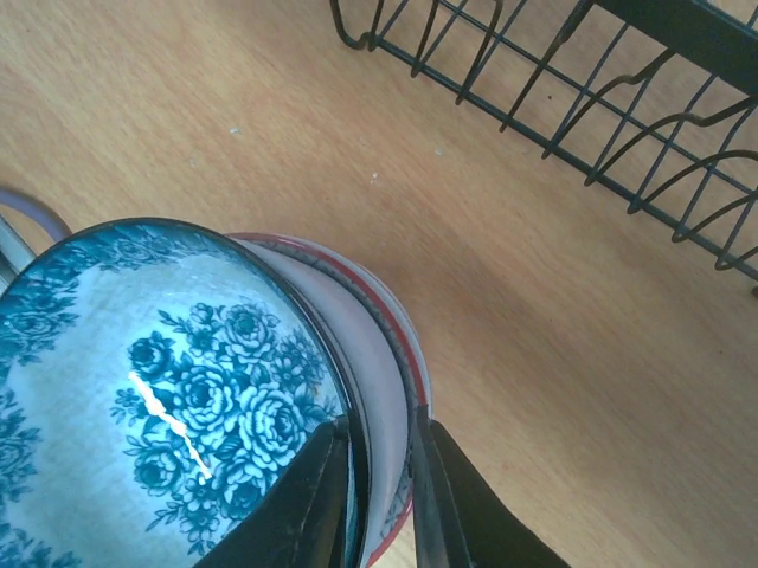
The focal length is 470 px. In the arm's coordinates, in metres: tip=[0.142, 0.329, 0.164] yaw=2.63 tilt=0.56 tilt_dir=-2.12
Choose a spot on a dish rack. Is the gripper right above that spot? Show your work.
Dish rack: pixel (637, 89)
Going straight down, the gripper lands at: (378, 443)
Gap right in the image ~ 0.149 m
Gap up in the image ~ 0.160 m
Image right, in the arm's axes = (cos(yaw), sin(yaw)) = (cos(2.63), sin(2.63)) = (-0.872, 0.490)
Image up, in the arm's axes = (-sin(yaw), cos(yaw)) = (-0.490, -0.872)
Move = gap right * image right + gap up * image up = 0.149 * (-0.872, 0.490) + 0.160 * (-0.490, -0.872) = (-0.208, -0.067) m
Target = tip + move = (0.142, 0.329) + (-0.208, -0.067) = (-0.066, 0.262) m
Distance to move = sqrt((-0.208)**2 + (-0.067)**2) = 0.219 m
Lined up (within 0.02 m)? 0.219 >= 0.02, so no
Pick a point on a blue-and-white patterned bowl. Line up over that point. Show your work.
Blue-and-white patterned bowl: pixel (169, 373)
Going straight down, the gripper lands at: (378, 443)
Gap right in the image ~ -0.067 m
Gap up in the image ~ 0.009 m
Image right, in the arm's axes = (cos(yaw), sin(yaw)) = (cos(2.63), sin(2.63)) = (-0.872, 0.490)
Image up, in the arm's axes = (-sin(yaw), cos(yaw)) = (-0.490, -0.872)
Move = gap right * image right + gap up * image up = -0.067 * (-0.872, 0.490) + 0.009 * (-0.490, -0.872) = (0.054, -0.041) m
Target = tip + move = (0.142, 0.329) + (0.054, -0.041) = (0.196, 0.288) m
Distance to move = sqrt(0.054**2 + (-0.041)**2) = 0.068 m
Lined up to begin with (within 0.02 m)? 0.068 >= 0.02, so no
